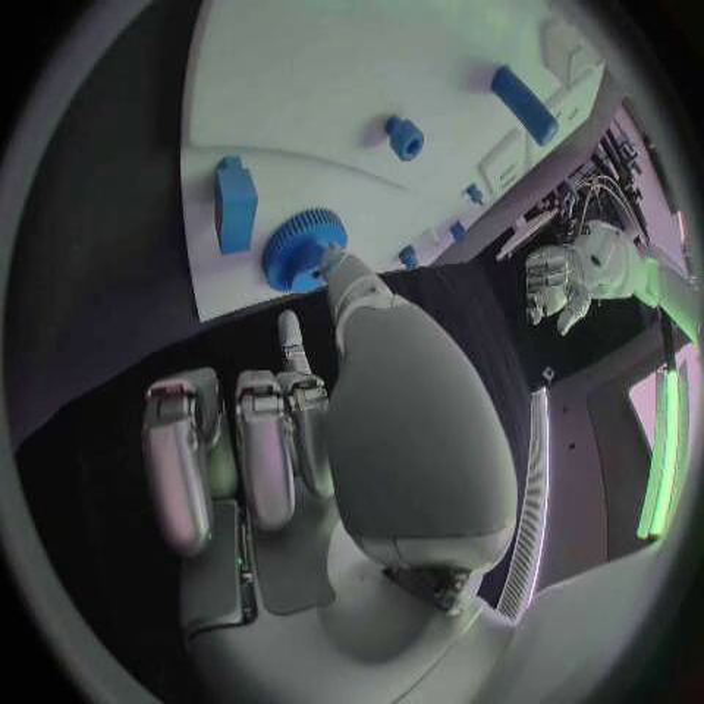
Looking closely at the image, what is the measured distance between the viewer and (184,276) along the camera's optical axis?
9.0cm

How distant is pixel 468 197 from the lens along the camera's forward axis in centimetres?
18.4

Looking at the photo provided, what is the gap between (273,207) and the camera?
0.086 metres

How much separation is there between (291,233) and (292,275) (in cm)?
2.2

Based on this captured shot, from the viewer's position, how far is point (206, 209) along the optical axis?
0.063m

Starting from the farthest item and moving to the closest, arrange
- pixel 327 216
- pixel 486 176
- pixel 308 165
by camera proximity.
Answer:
1. pixel 486 176
2. pixel 327 216
3. pixel 308 165

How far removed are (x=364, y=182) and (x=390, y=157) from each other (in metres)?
0.020

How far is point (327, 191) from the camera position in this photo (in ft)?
0.315

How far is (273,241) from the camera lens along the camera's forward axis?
105 millimetres

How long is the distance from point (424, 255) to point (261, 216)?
0.294 m

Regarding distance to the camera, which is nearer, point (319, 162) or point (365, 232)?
point (319, 162)

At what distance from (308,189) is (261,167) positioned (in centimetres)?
3.0

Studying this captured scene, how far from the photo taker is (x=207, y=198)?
0.059m

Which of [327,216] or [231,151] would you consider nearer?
[231,151]

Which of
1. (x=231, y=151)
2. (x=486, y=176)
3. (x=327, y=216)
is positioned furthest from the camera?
(x=486, y=176)

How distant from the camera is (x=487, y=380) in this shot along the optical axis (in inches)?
41.44

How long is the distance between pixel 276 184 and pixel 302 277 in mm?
51

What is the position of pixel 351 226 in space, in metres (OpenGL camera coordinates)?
(0.003, 0.077, -0.140)

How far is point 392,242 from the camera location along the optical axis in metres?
0.205

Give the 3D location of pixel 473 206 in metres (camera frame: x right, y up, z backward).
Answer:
(0.178, 0.166, -0.215)

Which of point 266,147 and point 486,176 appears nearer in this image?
point 266,147

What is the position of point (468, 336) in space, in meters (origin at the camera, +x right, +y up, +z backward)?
(0.755, 0.078, -1.086)

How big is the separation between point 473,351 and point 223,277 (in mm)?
1276
